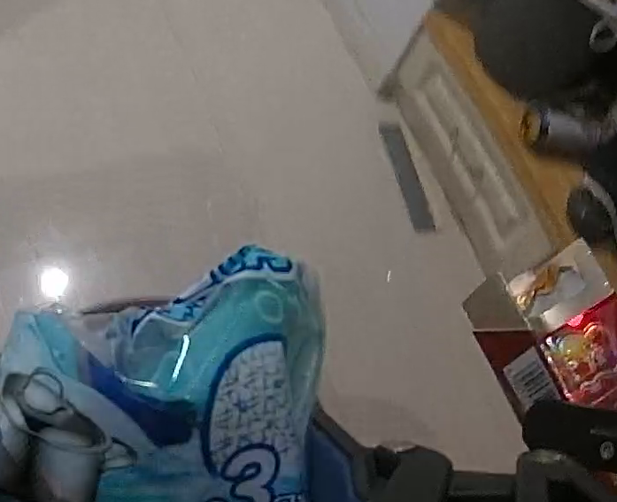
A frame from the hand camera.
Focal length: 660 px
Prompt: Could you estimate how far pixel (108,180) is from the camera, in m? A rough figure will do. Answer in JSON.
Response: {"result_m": 1.08}

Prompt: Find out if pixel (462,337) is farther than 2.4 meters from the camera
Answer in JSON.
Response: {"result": false}

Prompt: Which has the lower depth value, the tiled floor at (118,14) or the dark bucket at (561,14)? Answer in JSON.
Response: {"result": "dark bucket"}

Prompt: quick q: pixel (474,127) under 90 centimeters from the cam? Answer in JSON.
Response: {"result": false}

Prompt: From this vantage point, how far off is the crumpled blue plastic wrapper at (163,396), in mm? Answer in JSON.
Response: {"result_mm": 106}

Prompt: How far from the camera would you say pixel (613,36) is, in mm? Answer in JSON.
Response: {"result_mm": 983}

